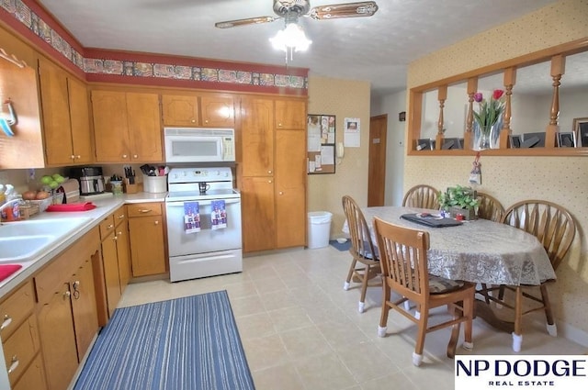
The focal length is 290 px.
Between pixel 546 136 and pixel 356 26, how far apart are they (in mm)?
1687

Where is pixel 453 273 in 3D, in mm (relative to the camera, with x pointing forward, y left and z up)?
(1700, -920, -451)

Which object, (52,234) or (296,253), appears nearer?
(52,234)

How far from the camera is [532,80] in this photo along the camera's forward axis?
13.9 ft

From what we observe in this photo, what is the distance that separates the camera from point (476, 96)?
261 cm

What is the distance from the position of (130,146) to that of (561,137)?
12.5 ft

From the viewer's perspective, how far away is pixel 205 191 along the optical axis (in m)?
3.29

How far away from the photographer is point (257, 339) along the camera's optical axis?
2.11 meters

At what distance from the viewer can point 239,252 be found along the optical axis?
3.22 meters

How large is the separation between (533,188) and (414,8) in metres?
1.64

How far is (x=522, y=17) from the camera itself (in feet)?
7.57

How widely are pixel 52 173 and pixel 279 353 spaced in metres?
2.63

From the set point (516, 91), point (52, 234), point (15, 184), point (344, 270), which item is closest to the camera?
point (52, 234)

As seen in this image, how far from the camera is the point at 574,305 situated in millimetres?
2088

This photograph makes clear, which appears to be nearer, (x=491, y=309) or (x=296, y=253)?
(x=491, y=309)

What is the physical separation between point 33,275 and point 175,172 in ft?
7.22

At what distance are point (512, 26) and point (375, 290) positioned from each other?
2.53 meters

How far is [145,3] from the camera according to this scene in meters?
2.09

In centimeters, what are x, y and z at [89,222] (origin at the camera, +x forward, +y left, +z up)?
(195, 135, -18)

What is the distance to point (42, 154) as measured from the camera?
206cm

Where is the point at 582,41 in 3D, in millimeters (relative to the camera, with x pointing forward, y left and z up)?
(1978, -1933, 1030)

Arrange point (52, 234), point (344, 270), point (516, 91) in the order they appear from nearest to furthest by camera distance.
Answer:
point (52, 234)
point (344, 270)
point (516, 91)

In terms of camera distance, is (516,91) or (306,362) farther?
(516,91)
